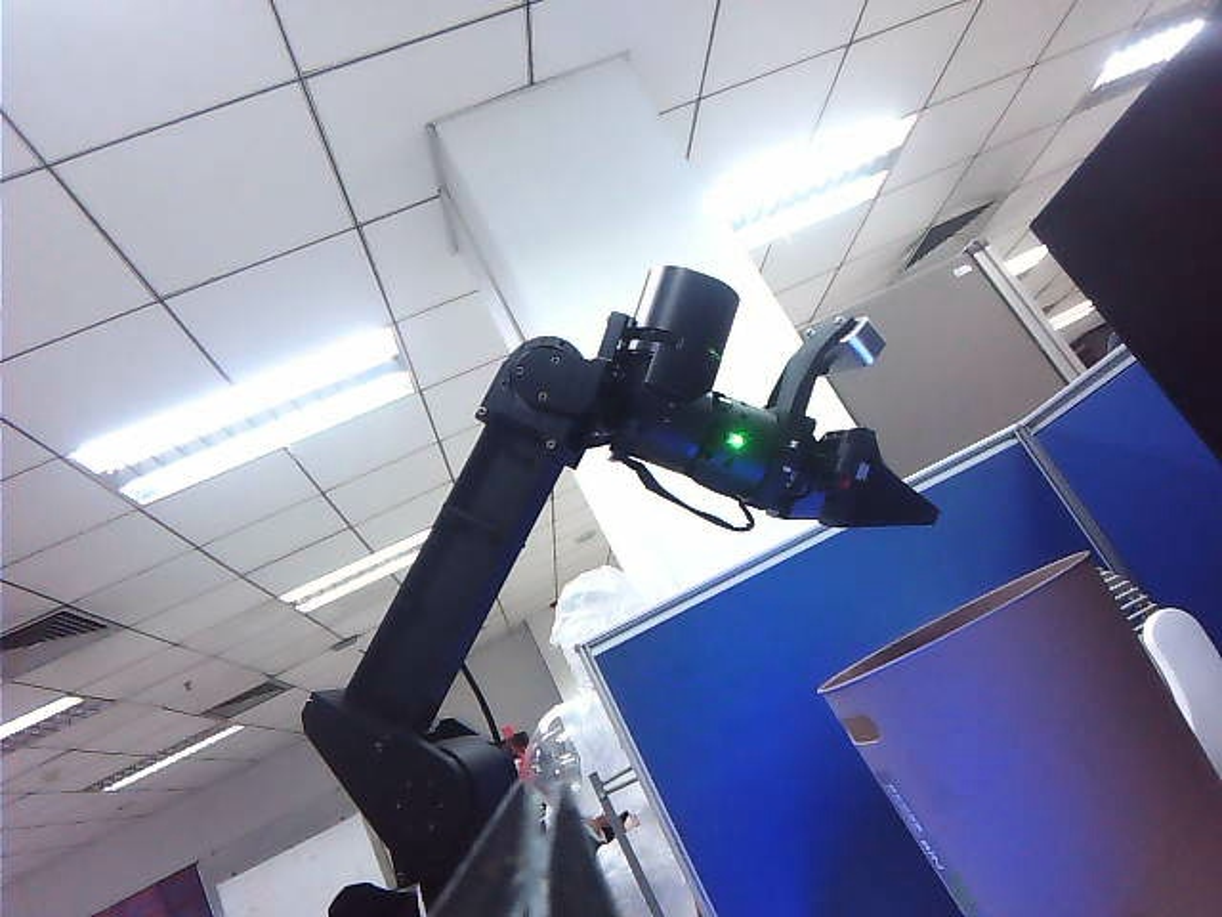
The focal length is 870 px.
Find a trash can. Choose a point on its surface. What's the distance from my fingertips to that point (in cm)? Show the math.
Where the fingertips would meet: pixel (541, 793), depth ≈ 9.6 cm
Trash can: pixel (1020, 730), depth ≈ 48.6 cm
Ahead = object depth - fingertip depth = 48.6 - 9.6 = 39.0 cm
Right of the fingertips ≈ 23.1 cm
Down from the fingertips ≈ 11.6 cm
Distance = √(ahead² + right² + down²) = √(39.0² + 23.1² + 11.6²) = 46.8 cm
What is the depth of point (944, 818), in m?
0.512
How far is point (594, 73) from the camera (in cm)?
248.2
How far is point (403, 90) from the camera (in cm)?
219.6
